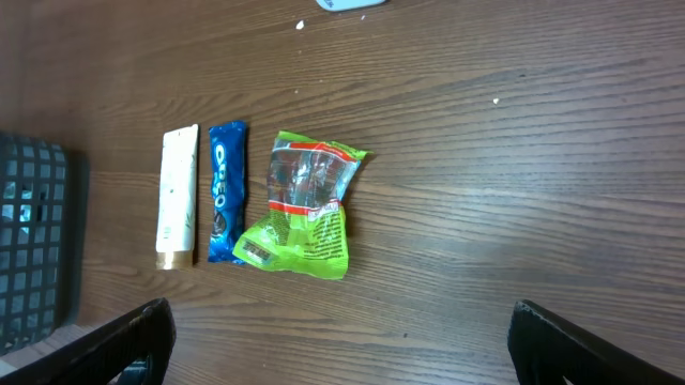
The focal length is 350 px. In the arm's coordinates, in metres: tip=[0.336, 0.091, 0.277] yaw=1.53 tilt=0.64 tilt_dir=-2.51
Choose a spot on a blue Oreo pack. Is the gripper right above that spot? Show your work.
Blue Oreo pack: pixel (227, 135)
Where the gripper would land: (458, 240)
Offset right in the image: about -0.295 m
Offset up in the image: about 0.130 m
Image right, in the arm's axes = (cos(yaw), sin(yaw)) = (cos(1.53), sin(1.53)) = (0.041, 0.999)
Image up, in the arm's axes = (-sin(yaw), cos(yaw)) = (-0.999, 0.041)
Move = offset right * image right + offset up * image up = -0.295 * (0.041, 0.999) + 0.130 * (-0.999, 0.041) = (-0.142, -0.289) m
Target = tip + move = (0.336, 0.091) + (-0.142, -0.289) = (0.194, -0.198) m
Distance to move = sqrt((-0.142)^2 + (-0.289)^2) = 0.322 m
Lined up (within 0.02 m)? 0.322 >= 0.02, so no
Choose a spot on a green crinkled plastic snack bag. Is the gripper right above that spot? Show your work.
Green crinkled plastic snack bag: pixel (295, 241)
Where the gripper would land: (458, 240)
Offset right in the image: about -0.169 m
Offset up in the image: about -0.005 m
Image right, in the arm's axes = (cos(yaw), sin(yaw)) = (cos(1.53), sin(1.53)) = (0.041, 0.999)
Image up, in the arm's axes = (-sin(yaw), cos(yaw)) = (-0.999, 0.041)
Move = offset right * image right + offset up * image up = -0.169 * (0.041, 0.999) + (-0.005) * (-0.999, 0.041) = (-0.002, -0.169) m
Target = tip + move = (0.336, 0.091) + (-0.002, -0.169) = (0.334, -0.078) m
Distance to move = sqrt((-0.002)^2 + (-0.169)^2) = 0.169 m
Lined up (within 0.02 m)? 0.169 >= 0.02, so no
